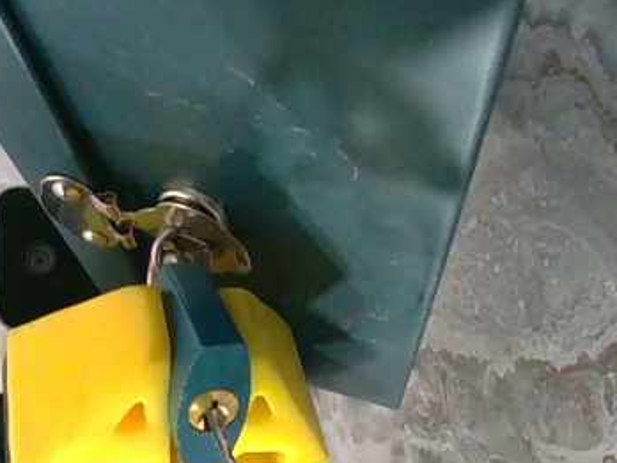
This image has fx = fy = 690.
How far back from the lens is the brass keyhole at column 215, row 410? 0.104 m
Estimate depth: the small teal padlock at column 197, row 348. 0.099 m
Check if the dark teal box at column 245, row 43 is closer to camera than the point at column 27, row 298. yes
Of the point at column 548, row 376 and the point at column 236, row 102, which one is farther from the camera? the point at column 548, row 376
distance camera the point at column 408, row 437 0.335 m
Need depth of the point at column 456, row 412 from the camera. 0.276 m
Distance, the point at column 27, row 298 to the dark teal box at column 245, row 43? 0.122 m
